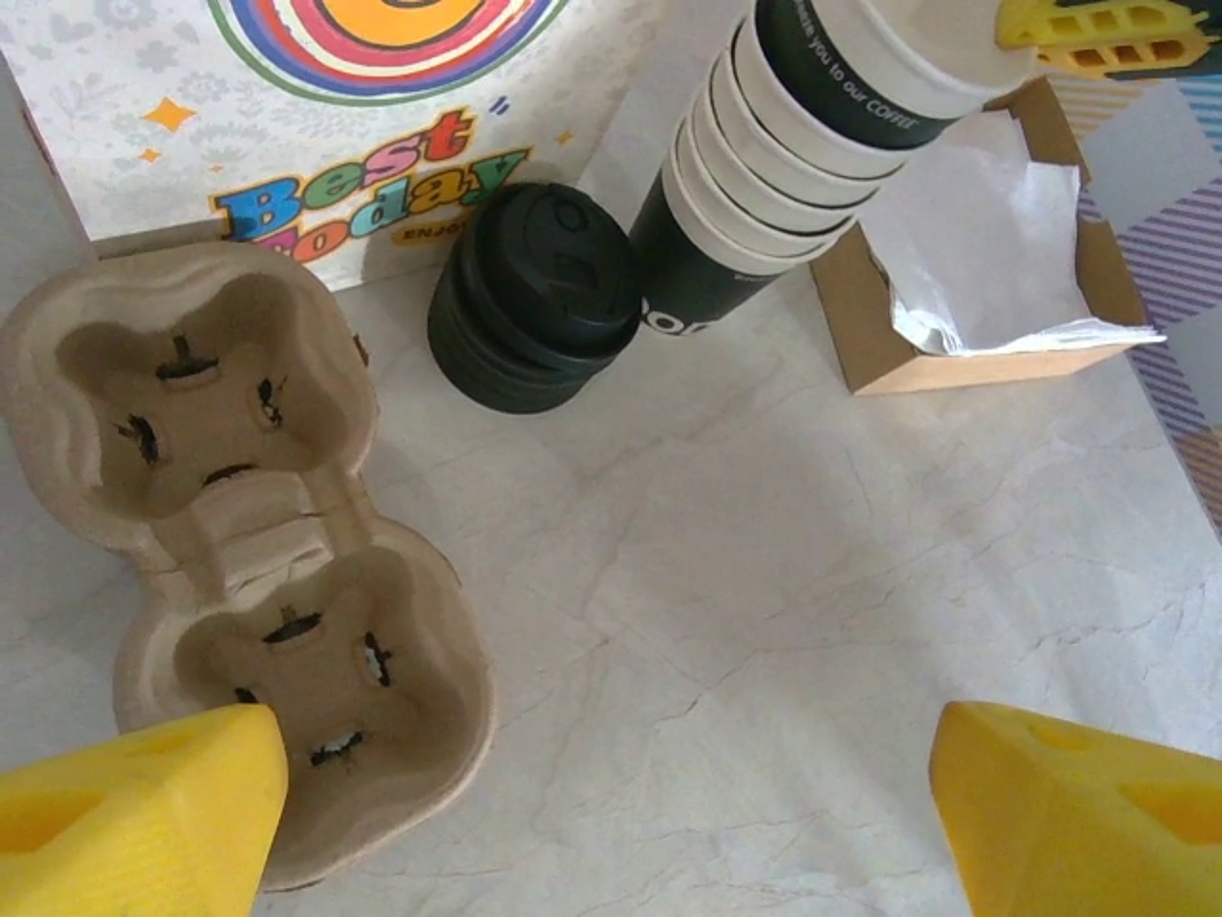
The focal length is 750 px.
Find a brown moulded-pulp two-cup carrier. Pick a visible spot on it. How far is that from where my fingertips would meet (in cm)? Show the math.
Where the fingertips would meet: at (606, 744), depth ≈ 9.3 cm
Brown moulded-pulp two-cup carrier: at (188, 390), depth ≈ 29.1 cm
Forward = object depth - fingertip depth = 29.1 - 9.3 = 19.8 cm
Right of the fingertips ≈ -16.2 cm
Down from the fingertips ≈ -6.3 cm
Straight-line distance = √(forward² + right² + down²) = √(19.8² + (-16.2)² + (-6.3)²) = 26.3 cm
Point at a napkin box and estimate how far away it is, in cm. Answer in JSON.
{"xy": [881, 363], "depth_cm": 43.4}
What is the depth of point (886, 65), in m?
0.23
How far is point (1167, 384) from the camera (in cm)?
62.3
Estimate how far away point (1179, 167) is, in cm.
58.1
